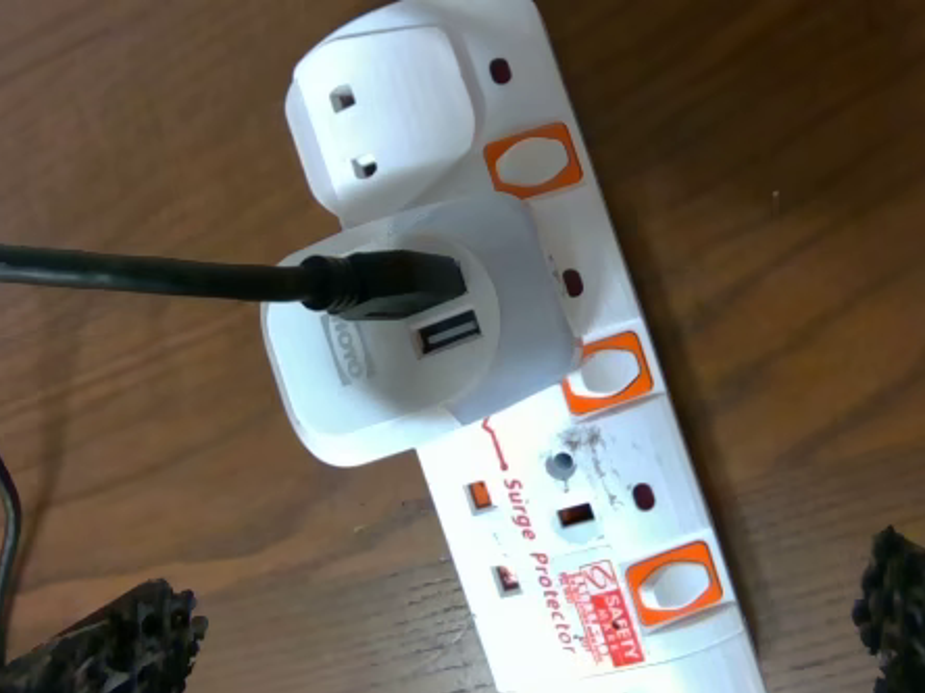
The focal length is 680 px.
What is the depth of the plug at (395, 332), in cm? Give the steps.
True span ≈ 6.4 cm
Endpoints: (276, 373), (554, 280)
Apparent span = √((554 − 276)² + (373 − 280)²) = 293 px
Depth = focal length × true span / apparent span = 680 × 6.4 / 293 = 14.9 cm
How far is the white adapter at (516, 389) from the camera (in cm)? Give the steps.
True span ≈ 8.2 cm
Endpoints: (321, 456), (650, 344)
Apparent span = √((650 − 321)² + (456 − 344)²) = 348 px
Depth = focal length × true span / apparent span = 680 × 8.2 / 348 = 16.0 cm
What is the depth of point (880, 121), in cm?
16.8
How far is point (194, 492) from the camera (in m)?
0.225
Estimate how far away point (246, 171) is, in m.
0.211
